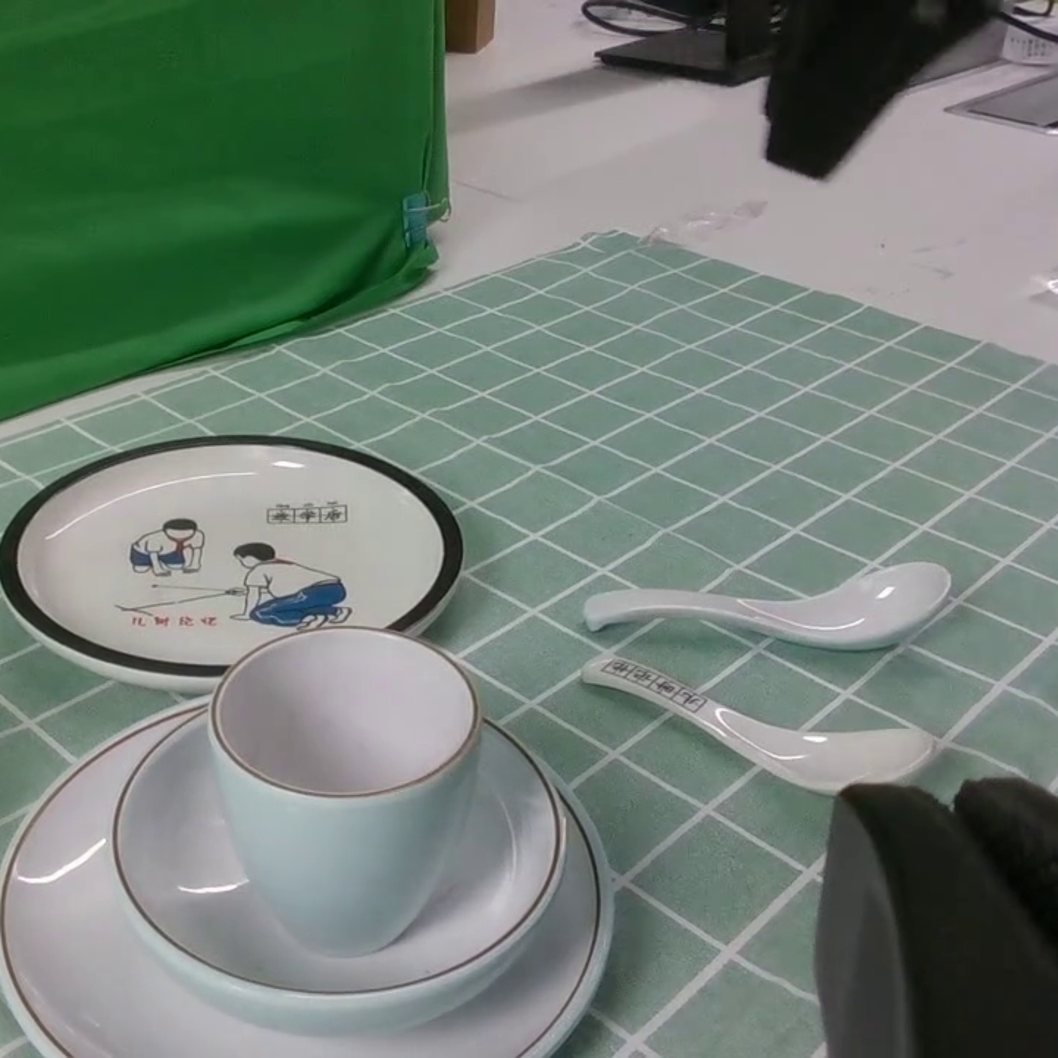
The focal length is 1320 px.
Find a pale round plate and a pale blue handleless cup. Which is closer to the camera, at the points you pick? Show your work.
Pale round plate: at (210, 545), depth ≈ 58.3 cm
Pale blue handleless cup: at (347, 707), depth ≈ 38.8 cm
Depths: 38.8 < 58.3
Closer to the camera: pale blue handleless cup
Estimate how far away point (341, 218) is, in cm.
81.6
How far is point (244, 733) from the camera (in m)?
0.361
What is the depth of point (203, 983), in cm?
33.0
